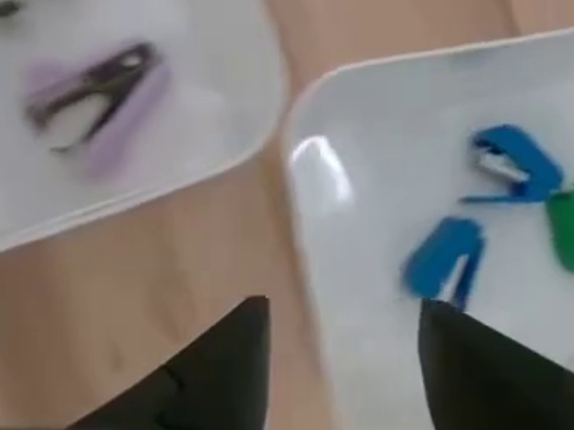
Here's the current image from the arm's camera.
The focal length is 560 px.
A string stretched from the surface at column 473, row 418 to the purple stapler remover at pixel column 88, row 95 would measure one hundred ninety-six millimetres.
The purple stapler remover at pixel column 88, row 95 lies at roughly two hundred twenty-five millimetres from the camera.
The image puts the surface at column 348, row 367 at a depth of two hundred forty millimetres.
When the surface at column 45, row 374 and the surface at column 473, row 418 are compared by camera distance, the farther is the surface at column 45, row 374.
